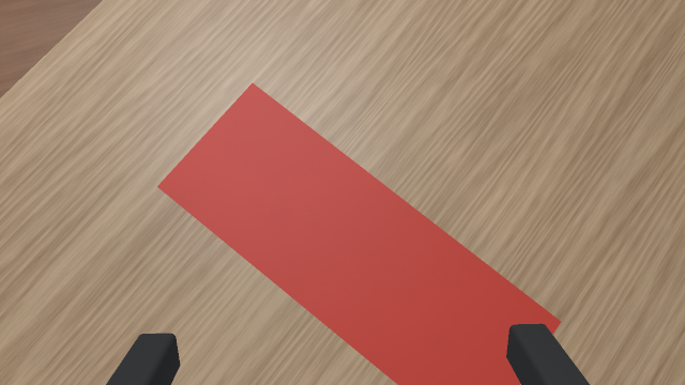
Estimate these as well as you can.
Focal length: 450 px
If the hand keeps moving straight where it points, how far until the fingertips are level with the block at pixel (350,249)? about 69 mm
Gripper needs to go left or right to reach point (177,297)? left
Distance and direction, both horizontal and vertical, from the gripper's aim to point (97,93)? left: 109 mm / up: 41 mm
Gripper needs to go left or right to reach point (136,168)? left
